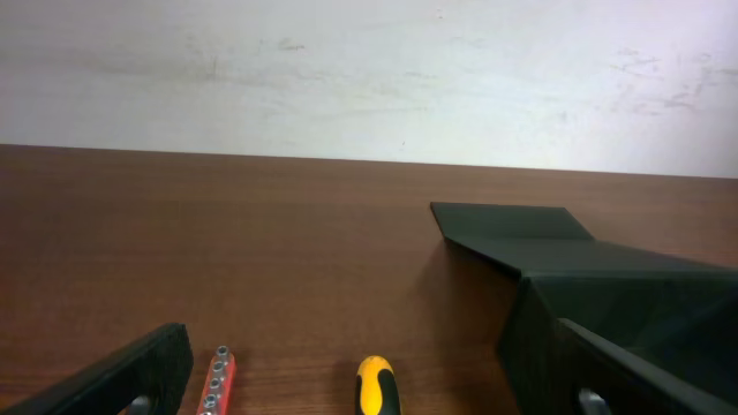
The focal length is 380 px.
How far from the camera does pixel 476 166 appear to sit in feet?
2.182

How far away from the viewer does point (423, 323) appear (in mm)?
333

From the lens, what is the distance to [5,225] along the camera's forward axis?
1.291ft

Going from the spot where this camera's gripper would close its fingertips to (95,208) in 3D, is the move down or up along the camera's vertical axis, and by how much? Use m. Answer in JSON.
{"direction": "up", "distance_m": 0.034}

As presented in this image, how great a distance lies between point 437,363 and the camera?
29.7 centimetres

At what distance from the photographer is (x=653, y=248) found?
0.481 meters

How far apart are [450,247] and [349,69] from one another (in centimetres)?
30.8

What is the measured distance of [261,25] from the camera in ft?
1.705

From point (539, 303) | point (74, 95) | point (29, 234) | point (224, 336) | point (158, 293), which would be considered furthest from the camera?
point (74, 95)

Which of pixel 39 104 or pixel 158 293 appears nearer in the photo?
pixel 158 293

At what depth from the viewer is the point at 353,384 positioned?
27.4cm

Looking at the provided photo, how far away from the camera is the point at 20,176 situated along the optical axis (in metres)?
0.483

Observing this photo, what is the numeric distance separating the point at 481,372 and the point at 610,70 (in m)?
0.562

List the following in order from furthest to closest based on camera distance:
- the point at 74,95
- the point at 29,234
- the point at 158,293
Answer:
the point at 74,95 > the point at 29,234 > the point at 158,293

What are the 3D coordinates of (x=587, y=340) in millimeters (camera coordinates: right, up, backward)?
(46, -28, -79)

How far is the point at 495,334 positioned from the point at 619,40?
53.3 centimetres

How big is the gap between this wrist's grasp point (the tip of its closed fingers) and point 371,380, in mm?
168

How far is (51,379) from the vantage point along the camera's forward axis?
10.01 inches

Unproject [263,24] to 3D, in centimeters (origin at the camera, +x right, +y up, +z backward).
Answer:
(-15.0, 25.7, -51.9)

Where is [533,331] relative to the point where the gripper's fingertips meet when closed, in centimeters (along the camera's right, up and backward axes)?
(11.6, -5.4, -17.0)

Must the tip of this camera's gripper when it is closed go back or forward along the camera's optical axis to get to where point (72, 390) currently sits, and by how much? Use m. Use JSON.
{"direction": "back", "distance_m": 0.034}

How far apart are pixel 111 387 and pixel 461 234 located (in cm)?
42.8

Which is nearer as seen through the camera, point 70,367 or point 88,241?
point 70,367

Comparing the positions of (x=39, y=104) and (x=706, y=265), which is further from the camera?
(x=39, y=104)

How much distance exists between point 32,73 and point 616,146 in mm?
938

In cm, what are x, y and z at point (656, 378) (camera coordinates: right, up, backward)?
(4.9, -2.9, -6.3)

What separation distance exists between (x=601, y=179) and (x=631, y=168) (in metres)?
0.089
